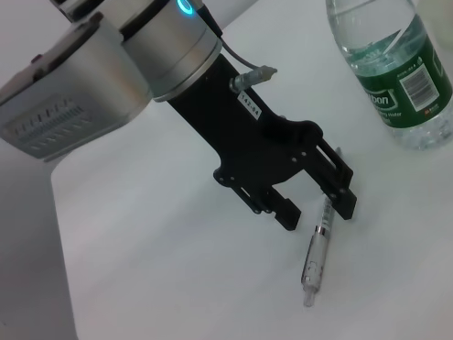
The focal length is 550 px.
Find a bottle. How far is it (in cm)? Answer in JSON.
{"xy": [388, 55], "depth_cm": 37.9}
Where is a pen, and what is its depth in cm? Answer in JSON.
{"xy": [316, 253], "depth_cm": 40.4}
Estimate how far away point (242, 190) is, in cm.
40.3
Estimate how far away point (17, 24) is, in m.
0.744
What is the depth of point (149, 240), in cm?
54.8
